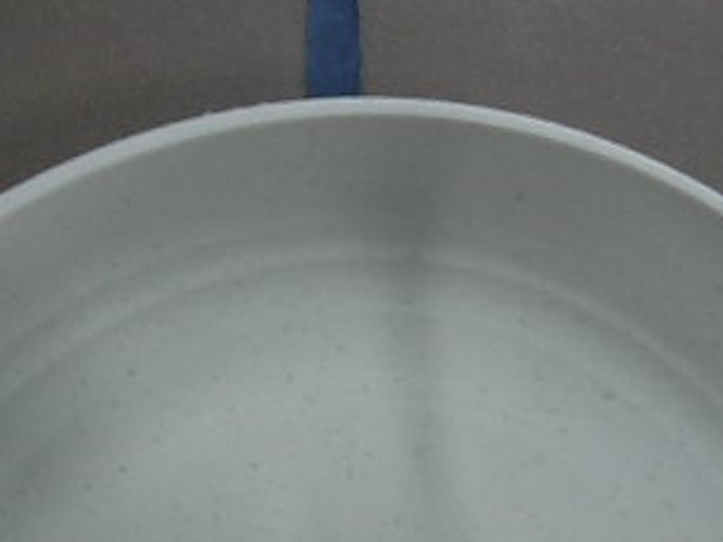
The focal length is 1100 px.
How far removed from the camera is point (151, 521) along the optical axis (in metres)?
0.17

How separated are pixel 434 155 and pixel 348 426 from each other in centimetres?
4.5

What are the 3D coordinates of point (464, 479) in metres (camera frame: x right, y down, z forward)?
(0.017, 0.034, 0.177)

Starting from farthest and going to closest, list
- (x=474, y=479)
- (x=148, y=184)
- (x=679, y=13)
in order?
(x=679, y=13) > (x=474, y=479) > (x=148, y=184)

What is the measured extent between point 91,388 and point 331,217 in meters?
0.04

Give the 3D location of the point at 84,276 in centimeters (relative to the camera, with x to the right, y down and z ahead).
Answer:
(-4.0, 0.1, 16.1)

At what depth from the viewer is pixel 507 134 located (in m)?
0.17

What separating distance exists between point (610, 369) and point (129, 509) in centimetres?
8.0

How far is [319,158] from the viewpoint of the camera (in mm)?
164

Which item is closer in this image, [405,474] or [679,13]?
[405,474]

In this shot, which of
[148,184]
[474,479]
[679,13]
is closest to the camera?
[148,184]

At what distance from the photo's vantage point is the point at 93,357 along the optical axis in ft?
0.55

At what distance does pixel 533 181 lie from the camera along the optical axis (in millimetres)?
170

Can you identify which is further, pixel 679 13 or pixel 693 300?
pixel 679 13

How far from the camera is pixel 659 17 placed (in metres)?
0.20

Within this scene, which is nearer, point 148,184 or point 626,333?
point 148,184

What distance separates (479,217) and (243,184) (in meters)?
0.04

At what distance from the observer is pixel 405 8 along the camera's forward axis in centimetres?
19.5

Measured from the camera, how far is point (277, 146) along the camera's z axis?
16.0 centimetres

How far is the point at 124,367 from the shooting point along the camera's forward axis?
6.62 inches

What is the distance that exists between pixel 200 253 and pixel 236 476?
0.116 feet

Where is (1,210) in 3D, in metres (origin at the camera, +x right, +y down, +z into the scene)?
(-0.049, -0.008, 0.150)

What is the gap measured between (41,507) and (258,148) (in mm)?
62
